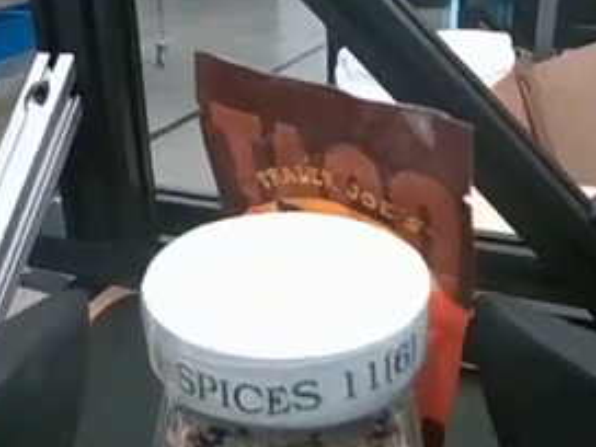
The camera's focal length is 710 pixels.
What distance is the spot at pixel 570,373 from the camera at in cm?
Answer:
roughly 8.5 centimetres
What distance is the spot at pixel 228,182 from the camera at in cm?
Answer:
roughly 19.1 centimetres
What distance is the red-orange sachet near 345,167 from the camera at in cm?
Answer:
roughly 15.8 centimetres
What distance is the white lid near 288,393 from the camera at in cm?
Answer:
roughly 9.6 centimetres
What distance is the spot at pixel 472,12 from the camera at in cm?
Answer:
roughly 222.6 centimetres
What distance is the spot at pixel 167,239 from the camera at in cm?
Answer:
roughly 32.7 centimetres
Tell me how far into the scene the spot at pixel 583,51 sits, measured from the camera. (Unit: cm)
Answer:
roughly 202.7 centimetres
